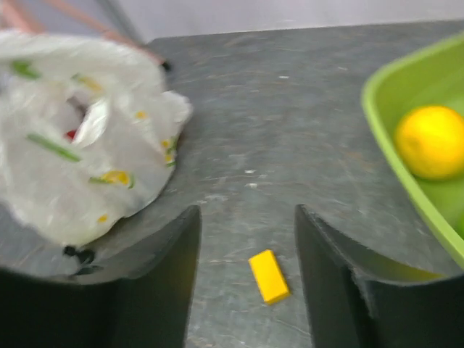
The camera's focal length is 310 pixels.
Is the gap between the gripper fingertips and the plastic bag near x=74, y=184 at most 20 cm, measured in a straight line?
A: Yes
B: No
B

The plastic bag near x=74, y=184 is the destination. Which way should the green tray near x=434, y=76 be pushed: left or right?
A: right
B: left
B

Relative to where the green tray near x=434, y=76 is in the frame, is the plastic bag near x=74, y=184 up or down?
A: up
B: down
B

